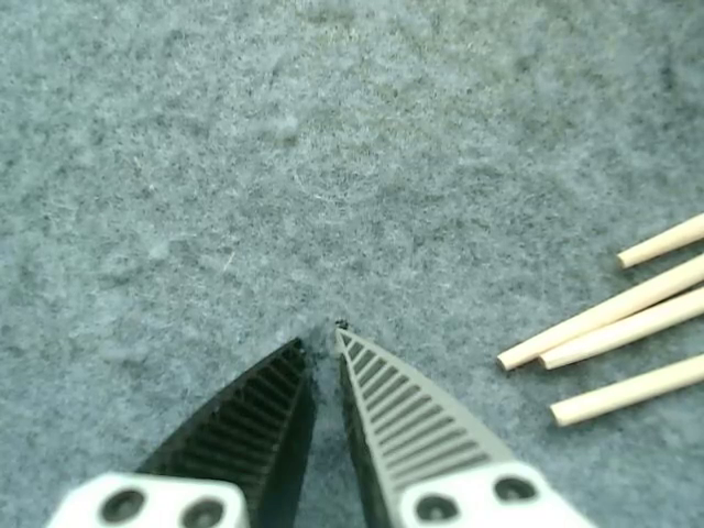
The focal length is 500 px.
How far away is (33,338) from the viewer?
0.458ft

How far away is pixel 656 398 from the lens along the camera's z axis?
0.415 ft

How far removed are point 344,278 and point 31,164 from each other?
97mm

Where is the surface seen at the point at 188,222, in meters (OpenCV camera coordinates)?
(-0.045, -0.011, 0.139)

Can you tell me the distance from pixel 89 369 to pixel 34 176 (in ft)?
0.189

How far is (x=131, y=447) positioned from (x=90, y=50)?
0.372ft

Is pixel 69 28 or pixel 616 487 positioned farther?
pixel 69 28

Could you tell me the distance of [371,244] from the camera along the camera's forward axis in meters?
0.135

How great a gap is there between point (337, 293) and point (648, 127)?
0.093m

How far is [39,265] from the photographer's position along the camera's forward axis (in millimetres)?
141

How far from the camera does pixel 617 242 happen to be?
0.130 m

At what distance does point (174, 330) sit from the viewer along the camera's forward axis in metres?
0.137

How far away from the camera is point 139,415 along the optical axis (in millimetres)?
136

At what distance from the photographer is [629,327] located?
0.403 feet

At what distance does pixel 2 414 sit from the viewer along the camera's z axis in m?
0.139

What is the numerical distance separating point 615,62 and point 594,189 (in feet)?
0.115

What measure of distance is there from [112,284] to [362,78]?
0.295ft

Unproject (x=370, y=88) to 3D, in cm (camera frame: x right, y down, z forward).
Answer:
(0.5, -4.8, 13.8)

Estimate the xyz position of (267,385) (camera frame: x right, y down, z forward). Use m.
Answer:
(-0.018, 0.026, 0.107)
